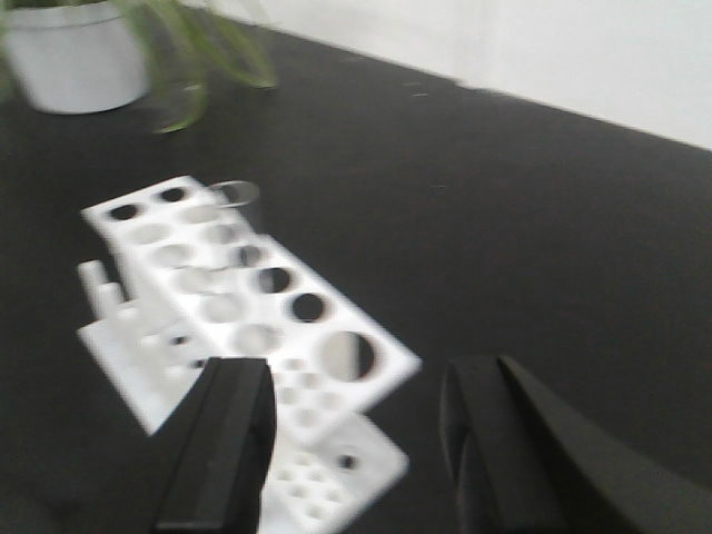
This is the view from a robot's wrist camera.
depth of the surface at (655, 60) = 25.5 inches
the surface at (628, 477) observed depth = 2.8 inches
closest to lens, the surface at (235, 388) or the surface at (689, 421) = The surface at (235, 388)
camera range to the surface at (640, 207) = 21.8 inches
nearer the camera, the surface at (72, 432) or the surface at (349, 371) = The surface at (349, 371)
straight-line distance the surface at (655, 60) to the surface at (349, 371) = 23.3 inches
